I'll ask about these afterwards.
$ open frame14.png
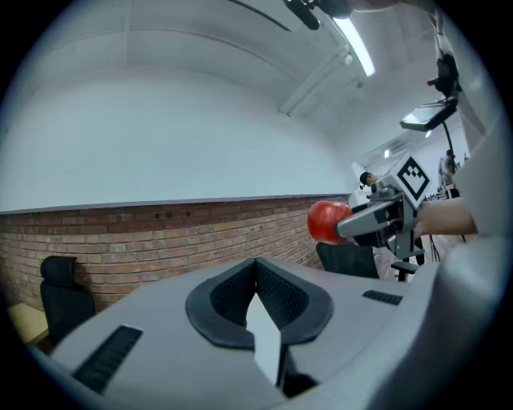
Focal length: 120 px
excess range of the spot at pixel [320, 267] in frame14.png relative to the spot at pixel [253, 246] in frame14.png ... 0.34 meters.
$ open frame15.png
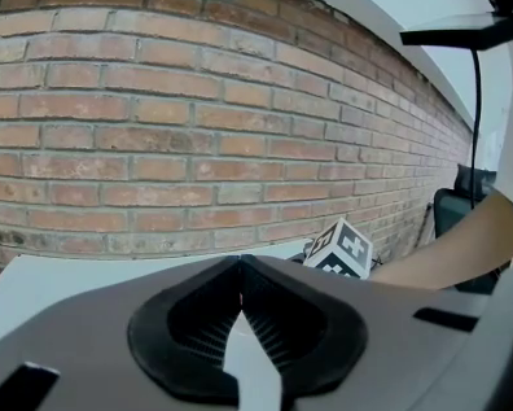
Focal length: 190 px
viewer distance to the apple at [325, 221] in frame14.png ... 0.16 meters.
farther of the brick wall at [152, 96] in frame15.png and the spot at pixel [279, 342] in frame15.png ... The brick wall at [152, 96] in frame15.png.
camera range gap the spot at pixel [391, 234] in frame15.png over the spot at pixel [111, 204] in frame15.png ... 0.60 meters.
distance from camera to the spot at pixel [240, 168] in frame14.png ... 0.83 meters.
